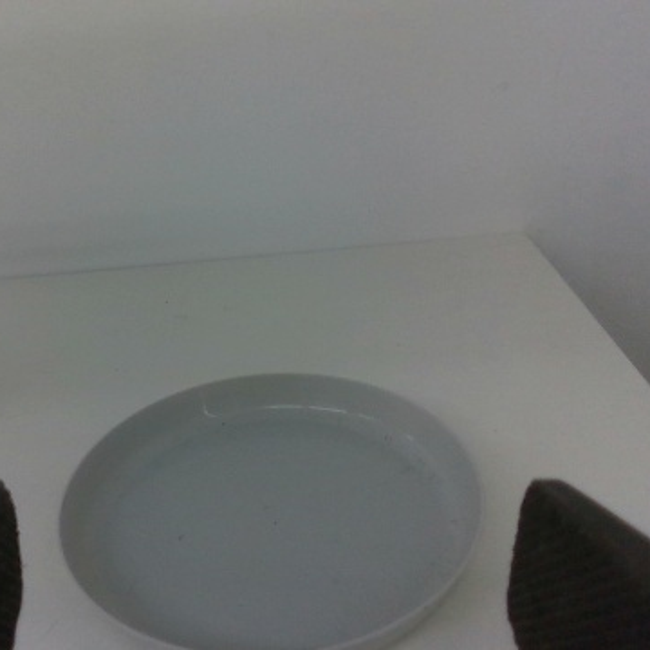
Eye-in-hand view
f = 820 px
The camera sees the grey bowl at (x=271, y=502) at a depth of 38.0 centimetres.
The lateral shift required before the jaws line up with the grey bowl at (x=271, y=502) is 1.5 centimetres to the right.
